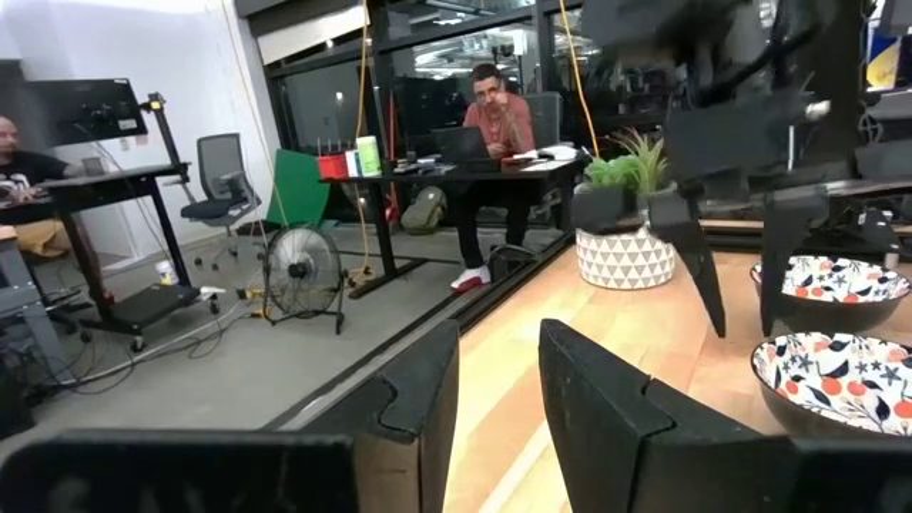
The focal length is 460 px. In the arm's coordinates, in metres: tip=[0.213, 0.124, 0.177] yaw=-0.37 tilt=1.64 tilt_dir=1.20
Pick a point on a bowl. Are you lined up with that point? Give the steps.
Bowl: at (821, 307)
Spot straight below the gripper: below the image
Error right in the image ≈ 0.293 m
Error up in the image ≈ 0.274 m
Image right, in the arm's axes = (cos(yaw), sin(yaw)) = (cos(-0.37), sin(-0.37)) = (0.932, -0.362)
Image up, in the arm's axes = (-sin(yaw), cos(yaw)) = (0.362, 0.932)
Move = error right × image right + error up × image up = 0.293 × (0.932, -0.362) + 0.274 × (0.362, 0.932) = (0.372, 0.149) m
New position = tip + move = (0.213, 0.124) + (0.372, 0.149) = (0.585, 0.273) m
Length of the move = √(0.372² + 0.149²) = 0.401 m
Lined up (within 0.02 m)? 0.401 ≥ 0.02, so no
